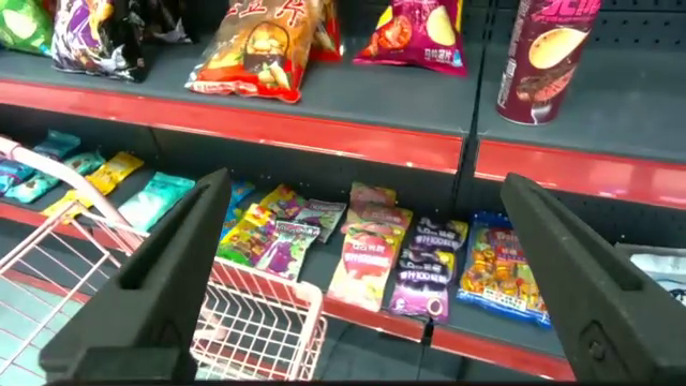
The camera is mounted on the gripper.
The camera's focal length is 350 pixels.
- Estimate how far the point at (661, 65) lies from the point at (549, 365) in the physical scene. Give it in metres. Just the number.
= 0.482
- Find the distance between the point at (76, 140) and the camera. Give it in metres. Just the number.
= 1.092
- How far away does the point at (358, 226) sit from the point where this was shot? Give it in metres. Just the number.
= 0.783
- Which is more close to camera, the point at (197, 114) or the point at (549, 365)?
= point at (197, 114)
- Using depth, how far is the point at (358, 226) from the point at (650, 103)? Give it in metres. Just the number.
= 0.530
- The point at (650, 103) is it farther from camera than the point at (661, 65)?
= no
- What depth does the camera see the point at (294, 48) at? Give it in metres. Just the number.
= 0.460
